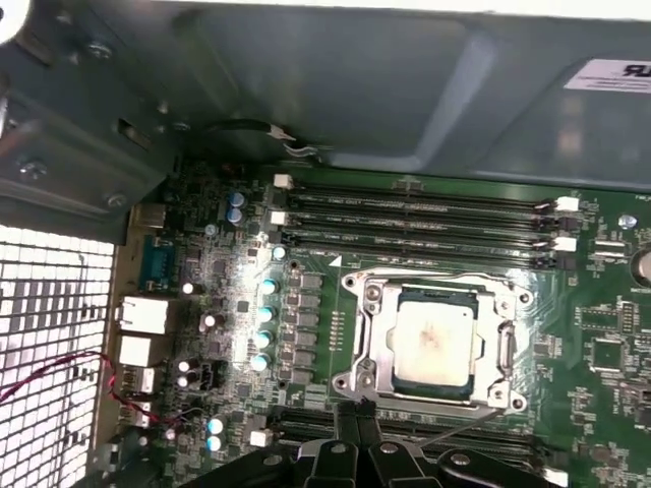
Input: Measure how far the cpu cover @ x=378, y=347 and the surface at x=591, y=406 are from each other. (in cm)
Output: 11.6 centimeters
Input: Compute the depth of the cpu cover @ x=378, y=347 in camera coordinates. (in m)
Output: 0.214 meters
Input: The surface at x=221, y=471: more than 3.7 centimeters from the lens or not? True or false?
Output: true
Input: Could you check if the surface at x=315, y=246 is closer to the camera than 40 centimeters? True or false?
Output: true
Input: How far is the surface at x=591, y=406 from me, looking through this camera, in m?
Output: 0.210 meters
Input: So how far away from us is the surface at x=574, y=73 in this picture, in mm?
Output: 116 millimeters
